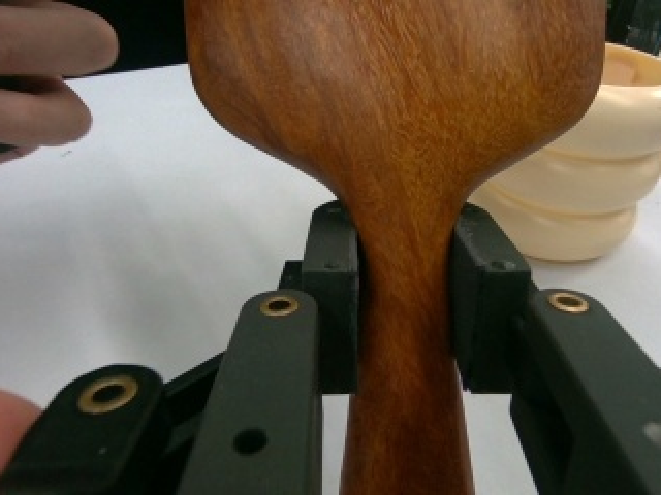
Compared with point column 356, row 215, is point column 21, row 174 farther from the camera? Write 1 for yes and 0 for no.
Answer:
1
depth from camera for point column 248, row 67
Answer:
~9.0 centimetres
how far between point column 424, row 353 and point column 21, row 174
Answer:
~32.5 centimetres
